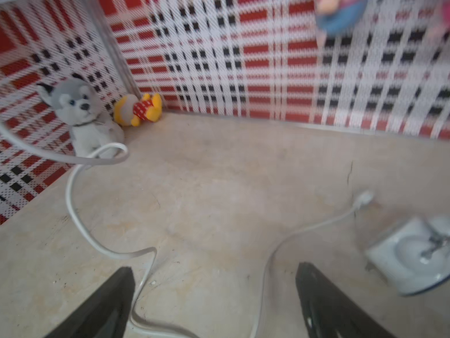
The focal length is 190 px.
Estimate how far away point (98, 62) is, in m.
0.697
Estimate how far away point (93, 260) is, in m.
0.377
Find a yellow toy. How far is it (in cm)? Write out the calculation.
Location: (131, 110)
Edges: (113, 111), (161, 109)
Span in the image = √((161 − 113)² + (111 − 109)²) = 48 px
Real span ≈ 17.4 cm
Depth = focal length × real span / span in the image = 190 × 17.4 / 48 = 68.9 cm
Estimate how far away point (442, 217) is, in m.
0.208
